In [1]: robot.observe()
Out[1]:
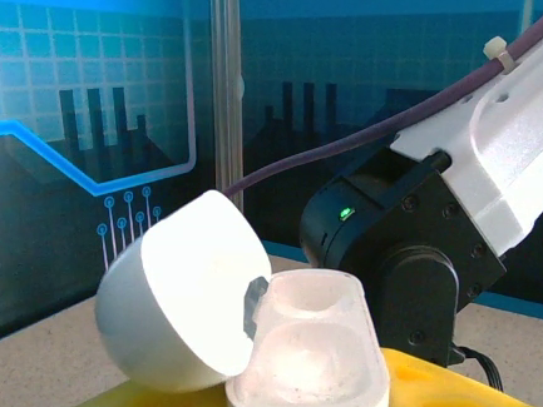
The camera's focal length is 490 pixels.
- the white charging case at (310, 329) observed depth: 7.1 centimeters.
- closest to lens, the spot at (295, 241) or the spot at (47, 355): The spot at (47, 355).
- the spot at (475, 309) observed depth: 66.8 centimeters.
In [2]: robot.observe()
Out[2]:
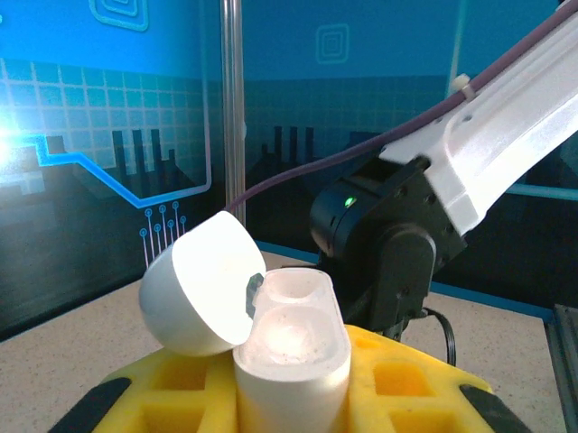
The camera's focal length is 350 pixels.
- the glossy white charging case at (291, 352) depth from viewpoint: 6.1 centimeters.
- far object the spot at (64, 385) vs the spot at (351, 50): The spot at (351, 50).
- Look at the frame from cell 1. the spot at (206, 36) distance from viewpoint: 87.4 centimeters.
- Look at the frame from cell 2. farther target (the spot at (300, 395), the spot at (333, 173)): The spot at (333, 173).
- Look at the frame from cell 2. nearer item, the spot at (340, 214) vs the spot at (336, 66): The spot at (340, 214).
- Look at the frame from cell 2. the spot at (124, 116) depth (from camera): 66.1 centimeters.
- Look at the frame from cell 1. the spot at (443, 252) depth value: 18.6 centimeters.
